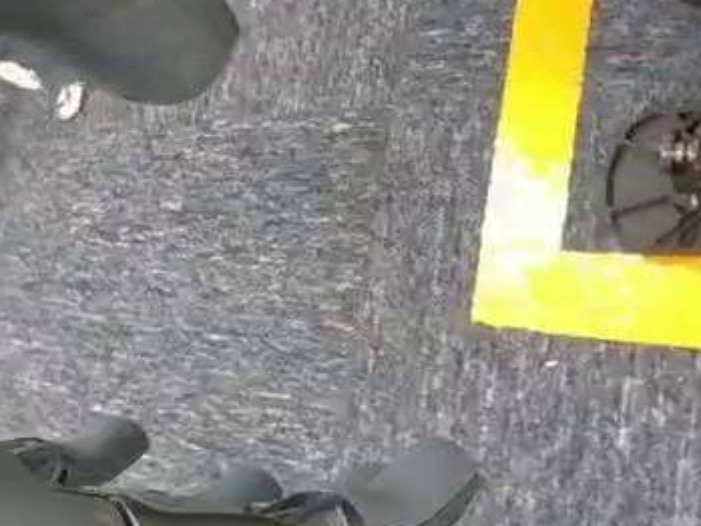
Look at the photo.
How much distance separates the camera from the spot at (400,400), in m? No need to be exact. 0.67 m.
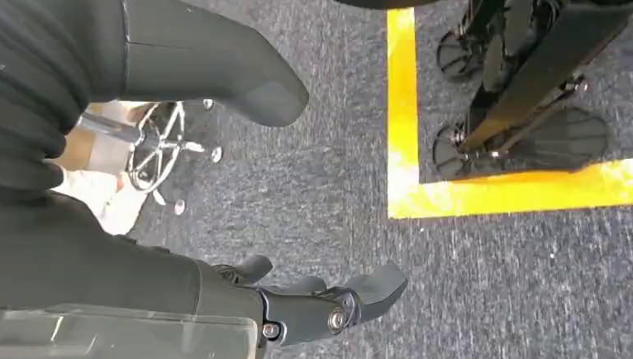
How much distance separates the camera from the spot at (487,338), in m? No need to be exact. 0.52 m.
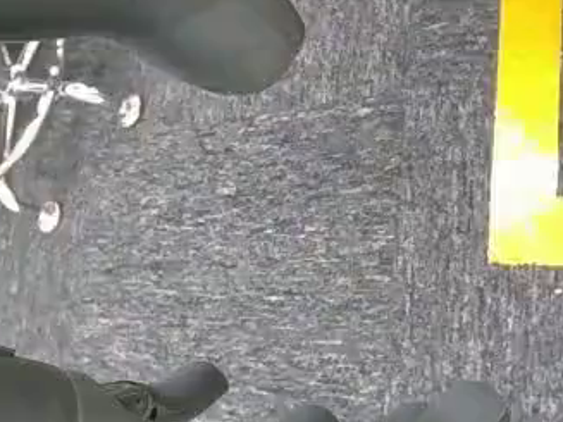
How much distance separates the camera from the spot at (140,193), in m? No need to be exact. 0.91 m.
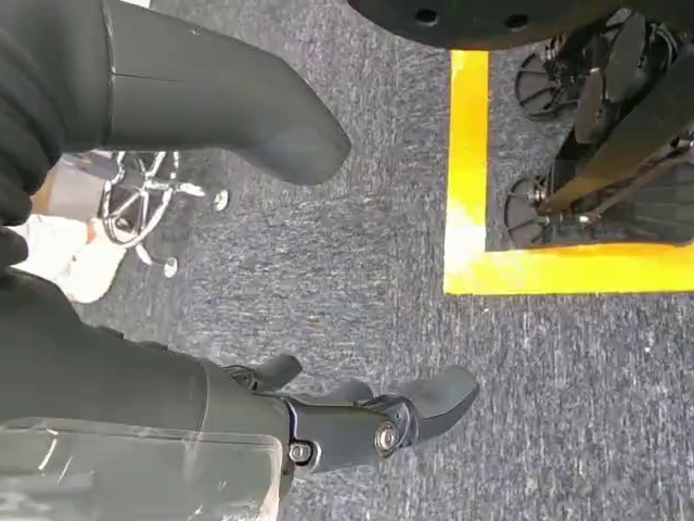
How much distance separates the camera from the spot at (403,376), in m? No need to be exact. 0.68 m.
